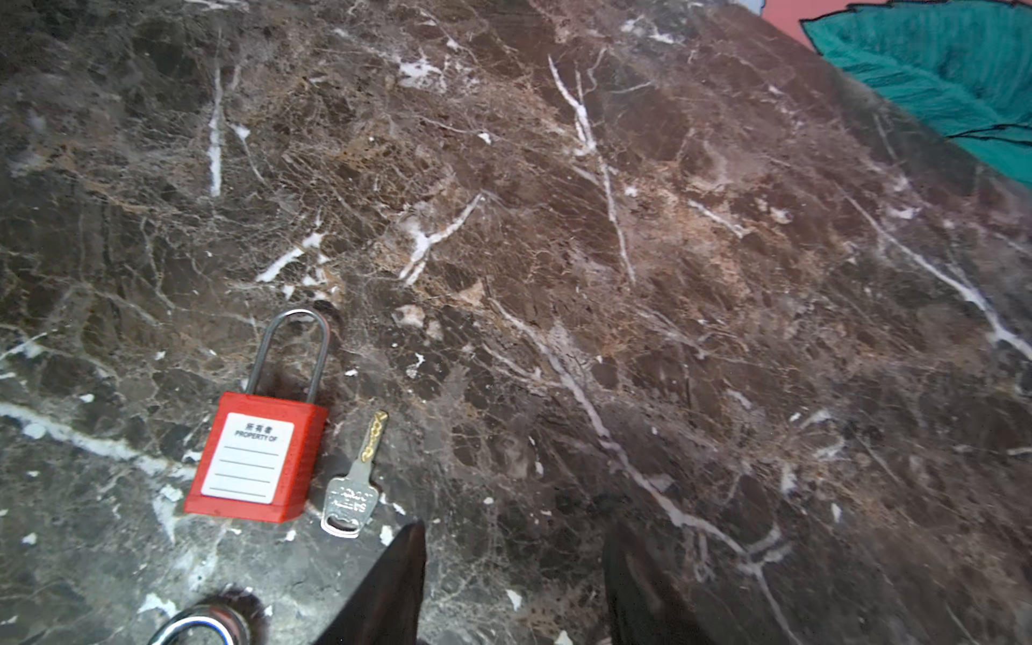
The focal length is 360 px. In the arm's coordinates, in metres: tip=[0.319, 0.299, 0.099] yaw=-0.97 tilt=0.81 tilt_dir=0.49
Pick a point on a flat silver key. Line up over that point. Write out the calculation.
Flat silver key: pixel (352, 495)
Spot straight below the gripper: (486, 506)
Gap right in the image: about -0.063 m
Gap up in the image: about 0.006 m
Image right, in the arm's axes = (cos(yaw), sin(yaw)) = (cos(-0.97), sin(-0.97)) = (0.565, -0.825)
Image up, in the arm's axes = (-sin(yaw), cos(yaw)) = (0.825, 0.565)
Move = gap right * image right + gap up * image up = -0.063 * (0.565, -0.825) + 0.006 * (0.825, 0.565) = (-0.031, 0.055) m
New position = tip + move = (0.319, 0.299) + (-0.031, 0.055) = (0.288, 0.354) m
Length of the move = sqrt((-0.031)^2 + 0.055^2) = 0.063 m
Already lined up (within 0.02 m)? 0.063 >= 0.02, so no
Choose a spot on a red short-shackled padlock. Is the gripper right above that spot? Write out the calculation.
Red short-shackled padlock: pixel (257, 457)
Spot straight below the gripper: (486, 506)
Gap right in the image: about -0.097 m
Gap up in the image: about 0.021 m
Image right, in the arm's axes = (cos(yaw), sin(yaw)) = (cos(-0.97), sin(-0.97)) = (0.565, -0.825)
Image up, in the arm's axes = (-sin(yaw), cos(yaw)) = (0.825, 0.565)
Move = gap right * image right + gap up * image up = -0.097 * (0.565, -0.825) + 0.021 * (0.825, 0.565) = (-0.037, 0.092) m
New position = tip + move = (0.319, 0.299) + (-0.037, 0.092) = (0.282, 0.391) m
Length of the move = sqrt((-0.037)^2 + 0.092^2) = 0.099 m
Lined up (within 0.02 m)? 0.099 >= 0.02, so no
